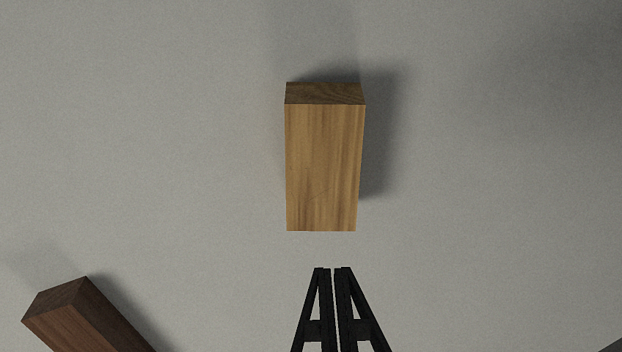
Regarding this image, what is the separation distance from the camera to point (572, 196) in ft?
0.76

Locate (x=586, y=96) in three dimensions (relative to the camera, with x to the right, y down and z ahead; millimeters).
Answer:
(114, -33, 204)

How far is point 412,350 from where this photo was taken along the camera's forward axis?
0.956 feet

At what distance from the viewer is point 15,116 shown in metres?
0.21

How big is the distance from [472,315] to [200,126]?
182 millimetres

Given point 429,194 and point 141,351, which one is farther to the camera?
point 141,351

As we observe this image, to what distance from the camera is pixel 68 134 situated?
21.2cm

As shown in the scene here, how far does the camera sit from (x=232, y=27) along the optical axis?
0.19 metres

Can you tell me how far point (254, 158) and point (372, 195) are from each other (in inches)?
2.28

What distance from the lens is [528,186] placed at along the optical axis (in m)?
0.23

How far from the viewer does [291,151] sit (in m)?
0.19

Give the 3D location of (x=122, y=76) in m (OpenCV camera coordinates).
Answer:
(-0.076, -0.040, 0.198)

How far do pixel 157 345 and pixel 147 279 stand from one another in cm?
5.3

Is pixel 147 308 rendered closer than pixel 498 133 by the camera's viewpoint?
No

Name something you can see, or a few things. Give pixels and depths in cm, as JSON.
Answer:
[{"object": "block", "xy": [323, 155], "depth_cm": 19.3}]

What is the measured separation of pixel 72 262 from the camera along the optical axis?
25.2 centimetres

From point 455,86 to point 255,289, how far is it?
0.478ft

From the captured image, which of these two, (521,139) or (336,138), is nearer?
(336,138)
